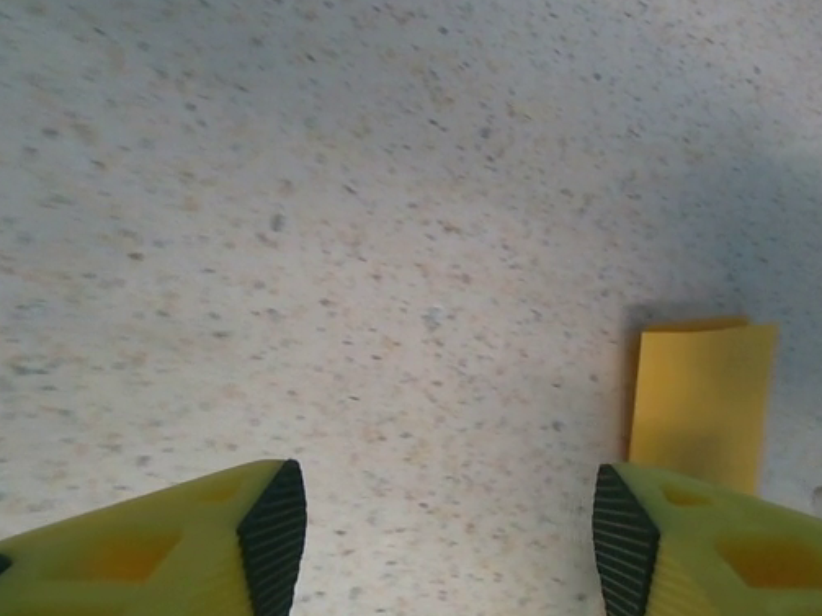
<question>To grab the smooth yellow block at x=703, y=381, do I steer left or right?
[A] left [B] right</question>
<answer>B</answer>
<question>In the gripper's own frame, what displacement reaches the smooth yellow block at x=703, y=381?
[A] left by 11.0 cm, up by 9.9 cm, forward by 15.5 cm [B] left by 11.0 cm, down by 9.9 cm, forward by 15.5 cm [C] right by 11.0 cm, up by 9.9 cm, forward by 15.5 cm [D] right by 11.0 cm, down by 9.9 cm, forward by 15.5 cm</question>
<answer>D</answer>
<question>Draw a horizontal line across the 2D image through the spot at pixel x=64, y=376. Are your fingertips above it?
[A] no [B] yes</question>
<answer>A</answer>
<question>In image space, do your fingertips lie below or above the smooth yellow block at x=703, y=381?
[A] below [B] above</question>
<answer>A</answer>
